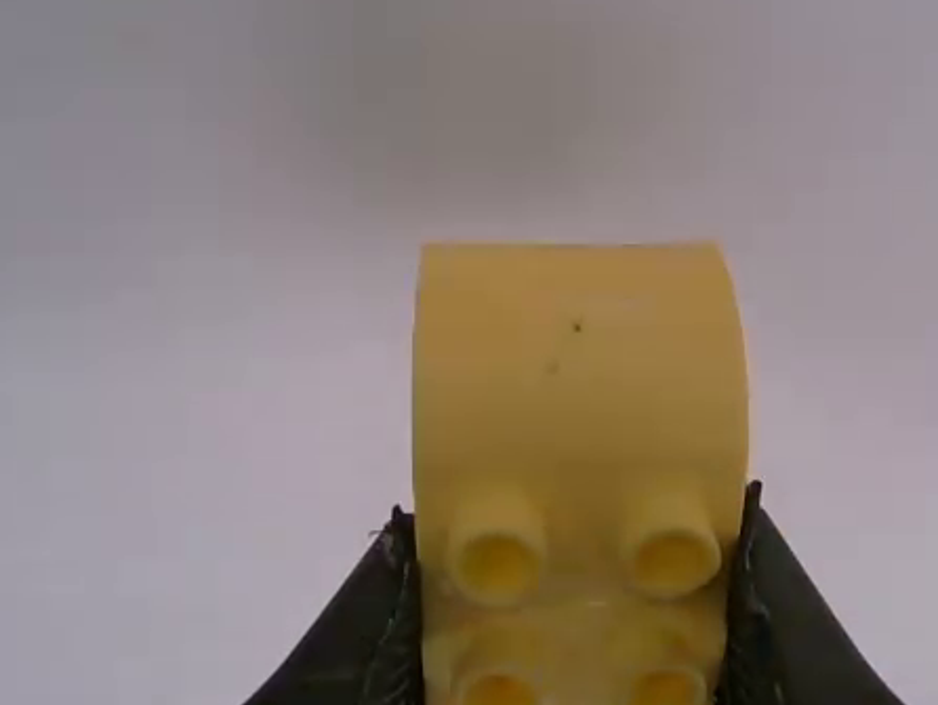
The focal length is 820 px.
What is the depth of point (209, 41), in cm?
13.6
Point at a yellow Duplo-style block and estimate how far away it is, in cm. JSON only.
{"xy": [579, 371], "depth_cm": 7.8}
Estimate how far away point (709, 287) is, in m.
0.085
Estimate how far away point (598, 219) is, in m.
0.161
